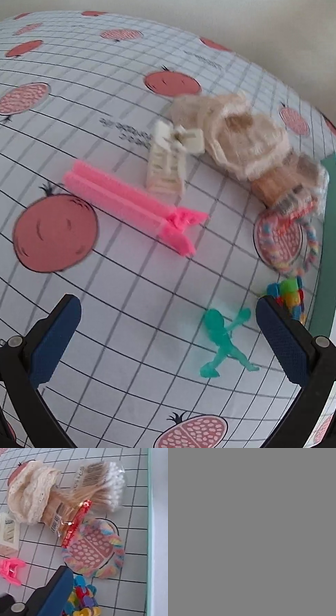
the surface at column 78, row 497 range from camera: 228mm
camera proximity the surface at column 125, row 520 vs the surface at column 48, row 603: The surface at column 48, row 603
deeper of the surface at column 3, row 468 and the surface at column 95, row 543: The surface at column 3, row 468
the surface at column 81, row 545 distance to camera: 227mm
the surface at column 145, row 585 z-depth: 184mm
the surface at column 81, row 545 to the surface at column 95, row 543 dist: 17mm
